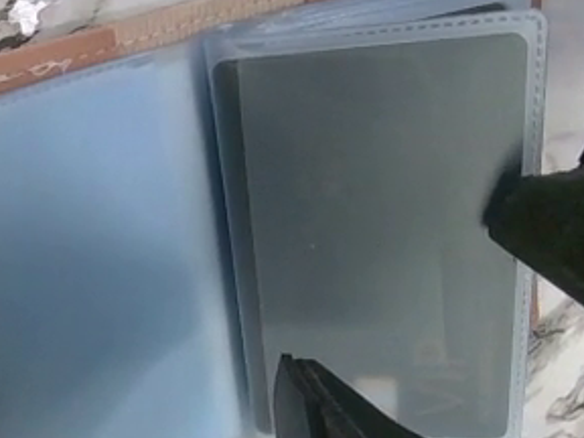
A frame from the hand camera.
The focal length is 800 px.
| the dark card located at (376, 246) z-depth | 15.8 cm |
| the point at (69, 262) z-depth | 14.1 cm |
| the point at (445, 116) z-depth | 14.9 cm |
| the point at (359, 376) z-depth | 16.9 cm |
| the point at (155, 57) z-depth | 14.6 cm |
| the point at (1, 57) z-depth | 13.5 cm |
